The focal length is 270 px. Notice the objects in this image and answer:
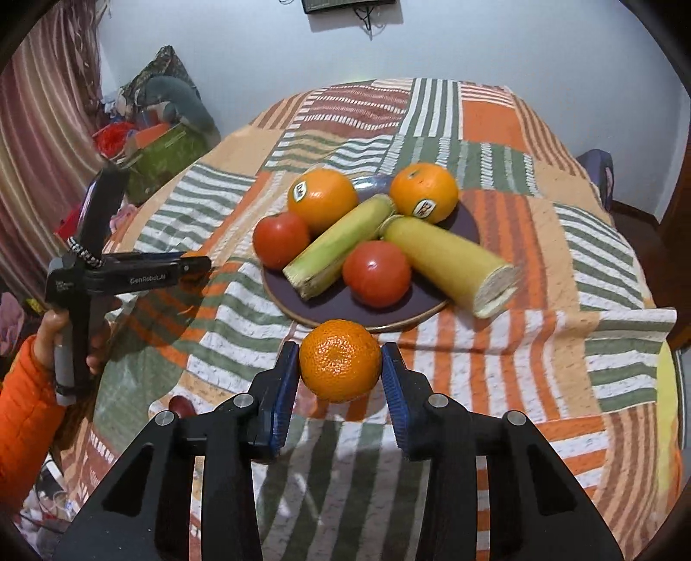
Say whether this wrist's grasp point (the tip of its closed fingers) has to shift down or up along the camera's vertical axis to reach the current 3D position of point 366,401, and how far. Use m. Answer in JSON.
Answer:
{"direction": "down", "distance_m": 0.031}

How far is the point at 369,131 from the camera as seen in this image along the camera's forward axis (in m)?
0.40

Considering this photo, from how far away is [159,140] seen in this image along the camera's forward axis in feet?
3.44

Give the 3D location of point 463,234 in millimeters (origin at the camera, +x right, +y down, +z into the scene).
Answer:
(107, -44, 207)

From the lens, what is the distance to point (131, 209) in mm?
743

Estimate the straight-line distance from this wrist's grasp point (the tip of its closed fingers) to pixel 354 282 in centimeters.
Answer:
6.4

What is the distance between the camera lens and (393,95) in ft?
1.42

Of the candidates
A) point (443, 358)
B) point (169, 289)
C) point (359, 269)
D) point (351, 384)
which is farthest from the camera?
point (169, 289)

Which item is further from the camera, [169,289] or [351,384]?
[169,289]

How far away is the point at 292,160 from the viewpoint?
381 millimetres

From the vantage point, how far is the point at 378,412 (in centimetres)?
13.8

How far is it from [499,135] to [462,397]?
16.25 inches

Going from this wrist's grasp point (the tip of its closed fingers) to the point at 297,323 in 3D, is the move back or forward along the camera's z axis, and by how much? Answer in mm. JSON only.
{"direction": "forward", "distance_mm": 64}

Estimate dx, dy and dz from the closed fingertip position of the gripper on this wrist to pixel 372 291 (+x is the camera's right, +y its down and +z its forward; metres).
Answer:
(0.021, -0.033, 0.044)

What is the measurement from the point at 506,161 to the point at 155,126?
1.60 m

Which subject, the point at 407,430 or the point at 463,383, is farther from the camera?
the point at 463,383

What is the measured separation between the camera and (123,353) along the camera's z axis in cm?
18.6

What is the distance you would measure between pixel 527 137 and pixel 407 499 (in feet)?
1.74

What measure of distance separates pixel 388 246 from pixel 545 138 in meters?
0.47

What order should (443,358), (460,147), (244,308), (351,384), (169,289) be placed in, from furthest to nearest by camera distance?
(460,147)
(169,289)
(244,308)
(443,358)
(351,384)

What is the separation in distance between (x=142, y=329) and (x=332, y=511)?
23.4 centimetres

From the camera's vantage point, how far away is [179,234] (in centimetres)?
32.0

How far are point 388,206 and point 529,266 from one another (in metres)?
0.13

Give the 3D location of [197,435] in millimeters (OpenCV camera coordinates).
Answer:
(-42, 44, 62)

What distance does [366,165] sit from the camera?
1.085ft

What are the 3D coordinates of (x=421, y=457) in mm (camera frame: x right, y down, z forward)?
(24, 49, 62)
